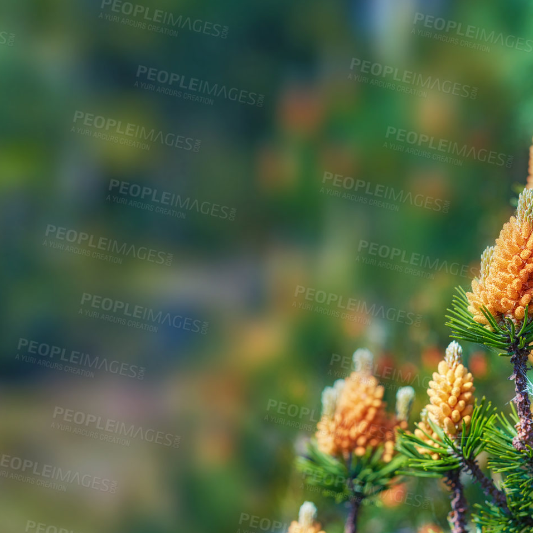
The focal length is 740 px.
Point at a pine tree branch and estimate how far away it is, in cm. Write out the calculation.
Pixel: (522, 398)
Edge pixels: (515, 338), (532, 460)
Size in the image = √((532 − 515)² + (460 − 338)²) = 123 px
Physical size ≈ 4.4 cm
Depth = focal length × physical size / size in the image = 740 × 4.4 / 123 = 26.5 cm
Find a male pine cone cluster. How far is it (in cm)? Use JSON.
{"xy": [516, 267], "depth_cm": 24.7}
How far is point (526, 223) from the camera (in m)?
0.244
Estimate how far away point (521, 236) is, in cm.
24.4
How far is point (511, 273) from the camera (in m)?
0.248
